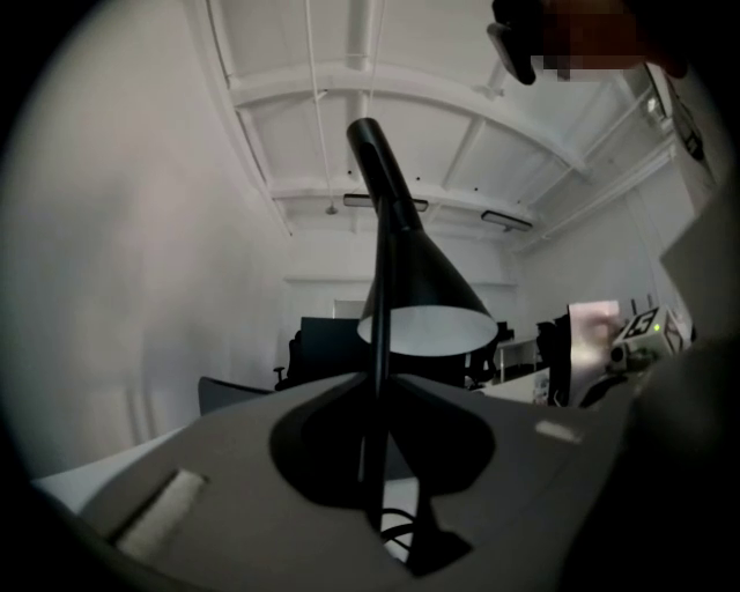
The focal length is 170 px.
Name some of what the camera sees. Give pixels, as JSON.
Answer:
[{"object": "lamp", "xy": [422, 289]}]

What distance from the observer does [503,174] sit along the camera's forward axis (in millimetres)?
2053

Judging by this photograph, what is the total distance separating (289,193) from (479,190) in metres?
3.164

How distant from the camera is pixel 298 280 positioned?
315.2 cm

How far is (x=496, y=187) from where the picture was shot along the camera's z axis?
7.748ft

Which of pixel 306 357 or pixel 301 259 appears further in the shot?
pixel 301 259

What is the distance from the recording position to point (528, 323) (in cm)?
351.4

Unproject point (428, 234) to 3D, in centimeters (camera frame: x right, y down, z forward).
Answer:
(128.0, -134.1, 374.0)

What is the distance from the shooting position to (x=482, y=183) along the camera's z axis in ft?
7.660

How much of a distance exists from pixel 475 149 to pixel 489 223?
6.336 ft

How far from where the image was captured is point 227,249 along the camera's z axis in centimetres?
149.1

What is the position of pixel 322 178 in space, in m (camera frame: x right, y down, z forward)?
(-0.774, -1.773, 2.355)

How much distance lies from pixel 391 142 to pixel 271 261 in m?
2.471

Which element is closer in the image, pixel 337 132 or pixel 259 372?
pixel 337 132

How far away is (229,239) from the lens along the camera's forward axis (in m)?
1.516

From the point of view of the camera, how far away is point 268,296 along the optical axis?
8.005 feet

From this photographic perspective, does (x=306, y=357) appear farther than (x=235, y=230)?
No

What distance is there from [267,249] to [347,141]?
6.317 feet
